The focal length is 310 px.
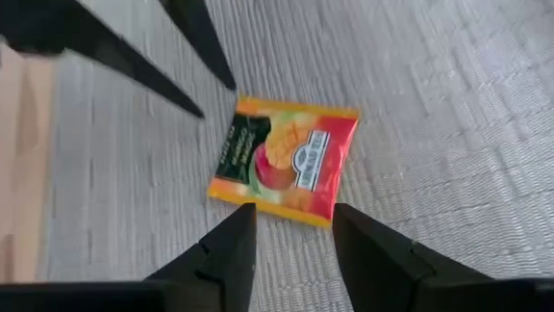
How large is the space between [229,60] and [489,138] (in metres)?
0.160

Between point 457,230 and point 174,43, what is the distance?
0.226 meters

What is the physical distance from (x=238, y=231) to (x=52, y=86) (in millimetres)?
303

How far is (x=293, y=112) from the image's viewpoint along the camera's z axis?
0.183 m

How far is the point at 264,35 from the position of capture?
21.1cm

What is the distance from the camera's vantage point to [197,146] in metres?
0.205

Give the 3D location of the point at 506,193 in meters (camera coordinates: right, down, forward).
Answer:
(0.099, 0.016, 0.136)

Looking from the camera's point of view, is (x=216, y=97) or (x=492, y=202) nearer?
(x=492, y=202)

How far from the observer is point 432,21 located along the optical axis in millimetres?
171

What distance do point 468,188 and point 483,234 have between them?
21mm

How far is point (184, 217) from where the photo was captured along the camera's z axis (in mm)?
192

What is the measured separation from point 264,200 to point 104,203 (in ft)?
0.422

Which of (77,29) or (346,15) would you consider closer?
(77,29)

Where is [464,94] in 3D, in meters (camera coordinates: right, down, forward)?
(0.091, -0.030, 0.154)

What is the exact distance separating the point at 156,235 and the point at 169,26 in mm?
165

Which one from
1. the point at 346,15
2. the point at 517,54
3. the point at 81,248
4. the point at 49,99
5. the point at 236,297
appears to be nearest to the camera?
the point at 236,297

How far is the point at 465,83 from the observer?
155 millimetres

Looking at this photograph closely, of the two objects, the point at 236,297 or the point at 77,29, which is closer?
the point at 236,297

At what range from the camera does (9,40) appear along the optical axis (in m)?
0.111

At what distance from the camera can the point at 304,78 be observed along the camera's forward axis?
190mm

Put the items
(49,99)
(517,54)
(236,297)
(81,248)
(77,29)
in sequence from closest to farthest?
(236,297), (77,29), (517,54), (81,248), (49,99)

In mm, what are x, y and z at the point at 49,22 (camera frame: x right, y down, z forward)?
(-84, -49, 112)

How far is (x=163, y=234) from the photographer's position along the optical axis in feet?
0.638
